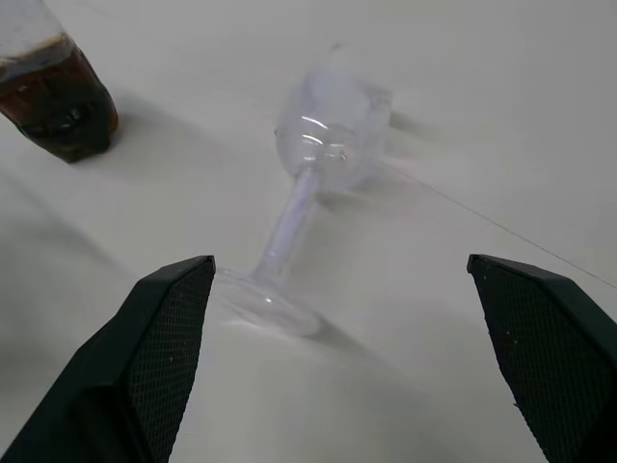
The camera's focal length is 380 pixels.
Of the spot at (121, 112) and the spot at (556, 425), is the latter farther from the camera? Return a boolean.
false
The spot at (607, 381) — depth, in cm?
approx. 5.7 cm
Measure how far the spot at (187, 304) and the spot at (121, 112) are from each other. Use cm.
approx. 31.5 cm
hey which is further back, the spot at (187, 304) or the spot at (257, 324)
the spot at (257, 324)
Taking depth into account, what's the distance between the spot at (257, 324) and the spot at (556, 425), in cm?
approx. 16.9 cm
